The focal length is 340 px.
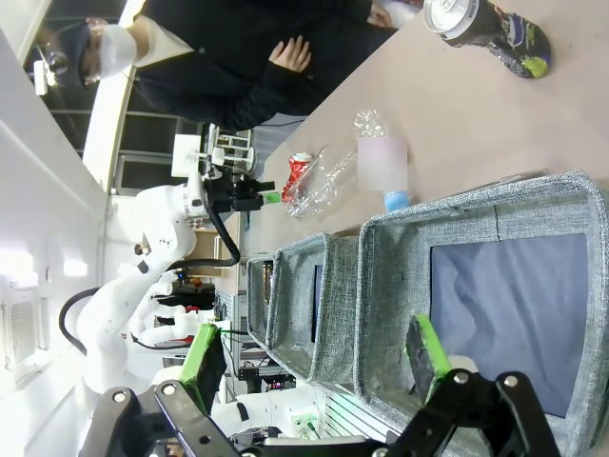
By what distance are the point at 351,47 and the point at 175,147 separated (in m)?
4.89

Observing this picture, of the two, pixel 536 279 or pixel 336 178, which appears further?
pixel 336 178

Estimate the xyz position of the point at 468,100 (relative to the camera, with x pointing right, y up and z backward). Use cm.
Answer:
(19.0, 15.6, -35.1)

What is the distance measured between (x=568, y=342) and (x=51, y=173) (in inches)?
155.38

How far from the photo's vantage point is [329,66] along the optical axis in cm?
83.3

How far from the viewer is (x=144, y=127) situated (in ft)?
17.55

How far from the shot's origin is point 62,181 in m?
3.19

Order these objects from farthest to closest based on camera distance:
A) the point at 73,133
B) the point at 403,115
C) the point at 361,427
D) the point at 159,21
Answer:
the point at 73,133
the point at 361,427
the point at 159,21
the point at 403,115

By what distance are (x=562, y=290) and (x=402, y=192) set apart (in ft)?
0.80

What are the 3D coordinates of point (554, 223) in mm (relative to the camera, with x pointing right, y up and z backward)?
(213, 10, -242)

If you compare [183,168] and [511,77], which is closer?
[511,77]

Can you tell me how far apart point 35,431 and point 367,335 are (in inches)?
127.29

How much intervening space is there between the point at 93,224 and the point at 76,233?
80.4 centimetres

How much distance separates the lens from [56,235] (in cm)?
306.4

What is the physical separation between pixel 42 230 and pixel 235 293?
2178 millimetres

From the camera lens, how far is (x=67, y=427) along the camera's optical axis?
2.64 metres

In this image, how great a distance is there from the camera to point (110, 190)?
5.12m

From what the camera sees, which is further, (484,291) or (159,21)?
(159,21)

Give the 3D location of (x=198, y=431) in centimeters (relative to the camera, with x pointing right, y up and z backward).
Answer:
(-2.9, -5.4, -8.0)

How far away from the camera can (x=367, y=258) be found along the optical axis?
1.315 feet

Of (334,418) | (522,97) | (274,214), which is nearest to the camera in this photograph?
(522,97)

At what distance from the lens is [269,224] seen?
111.1 centimetres

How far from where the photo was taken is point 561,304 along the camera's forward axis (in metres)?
0.23
